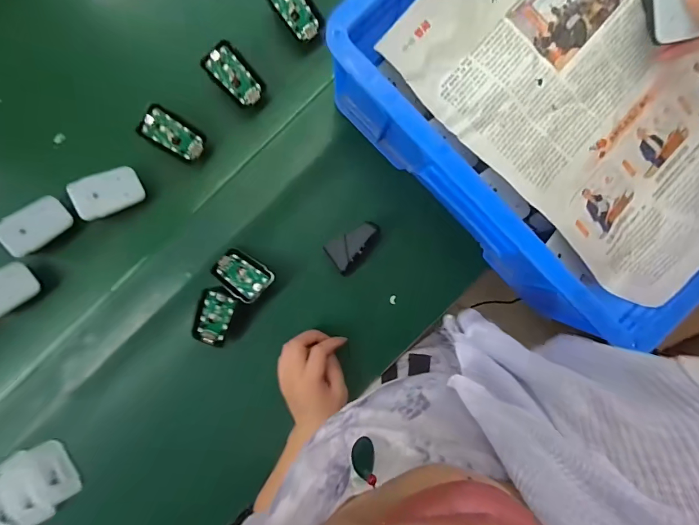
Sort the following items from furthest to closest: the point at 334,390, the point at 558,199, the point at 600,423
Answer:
the point at 334,390, the point at 558,199, the point at 600,423

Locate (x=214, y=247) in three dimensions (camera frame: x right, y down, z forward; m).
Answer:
(-0.173, -0.019, 0.476)

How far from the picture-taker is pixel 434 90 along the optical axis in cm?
34.8

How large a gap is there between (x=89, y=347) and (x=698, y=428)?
52.8cm

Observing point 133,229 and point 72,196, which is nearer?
point 72,196

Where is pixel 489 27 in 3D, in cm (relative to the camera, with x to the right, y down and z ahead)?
(13.2, -22.2, 35.3)

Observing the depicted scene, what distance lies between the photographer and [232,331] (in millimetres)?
429

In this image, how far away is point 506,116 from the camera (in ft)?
1.177

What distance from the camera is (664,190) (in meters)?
0.382

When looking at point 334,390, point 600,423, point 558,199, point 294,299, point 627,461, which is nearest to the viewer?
point 627,461

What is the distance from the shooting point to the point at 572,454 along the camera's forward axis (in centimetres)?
18.1

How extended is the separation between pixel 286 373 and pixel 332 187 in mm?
223

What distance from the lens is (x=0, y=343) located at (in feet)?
1.394

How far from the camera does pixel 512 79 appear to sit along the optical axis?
14.04 inches

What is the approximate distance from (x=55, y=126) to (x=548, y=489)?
89.3cm

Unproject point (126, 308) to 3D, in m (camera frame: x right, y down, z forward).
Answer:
(-0.270, 0.056, 0.452)

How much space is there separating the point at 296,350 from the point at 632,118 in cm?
42.0

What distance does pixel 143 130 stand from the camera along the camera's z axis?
0.400 m

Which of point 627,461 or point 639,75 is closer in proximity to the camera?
point 627,461

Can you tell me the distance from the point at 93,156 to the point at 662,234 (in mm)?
999

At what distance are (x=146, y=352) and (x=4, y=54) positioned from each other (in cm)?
50.0

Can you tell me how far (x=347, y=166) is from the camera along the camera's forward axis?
444mm

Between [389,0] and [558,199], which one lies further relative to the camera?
[558,199]
